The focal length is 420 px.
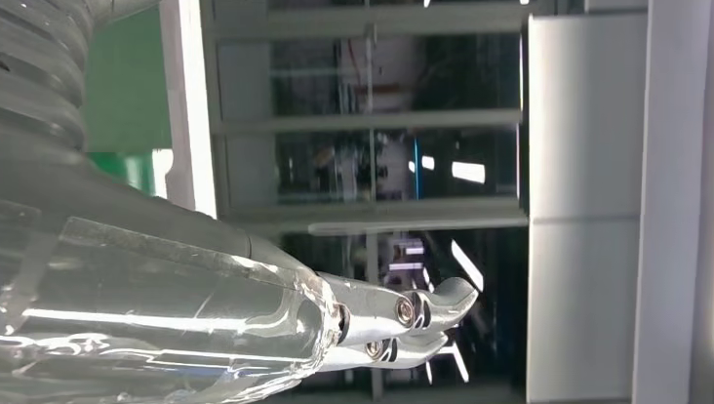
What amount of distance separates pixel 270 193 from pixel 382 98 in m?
1.028

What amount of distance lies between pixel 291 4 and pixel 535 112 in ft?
5.862

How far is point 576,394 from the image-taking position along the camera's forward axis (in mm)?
2920

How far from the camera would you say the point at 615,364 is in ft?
9.437

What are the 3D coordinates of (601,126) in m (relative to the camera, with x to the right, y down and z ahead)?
(1.607, -0.498, 2.703)

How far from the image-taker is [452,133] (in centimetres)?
288.2

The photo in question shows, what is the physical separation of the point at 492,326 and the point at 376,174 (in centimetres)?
149.1

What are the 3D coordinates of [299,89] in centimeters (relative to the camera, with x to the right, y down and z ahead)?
(-39.2, -77.8, 292.1)

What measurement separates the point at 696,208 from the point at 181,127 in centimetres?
326.8

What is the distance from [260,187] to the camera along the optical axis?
9.779 ft

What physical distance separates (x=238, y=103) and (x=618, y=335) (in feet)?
10.133

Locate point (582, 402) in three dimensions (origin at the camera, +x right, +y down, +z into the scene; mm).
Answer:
(1611, 1432, 2920)

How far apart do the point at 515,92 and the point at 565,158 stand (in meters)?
0.557

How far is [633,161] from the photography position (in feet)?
8.912

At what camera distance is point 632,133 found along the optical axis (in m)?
2.695

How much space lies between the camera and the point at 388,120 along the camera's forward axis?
2837 mm

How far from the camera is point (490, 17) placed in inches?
106.77

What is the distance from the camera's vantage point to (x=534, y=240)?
2.820 meters
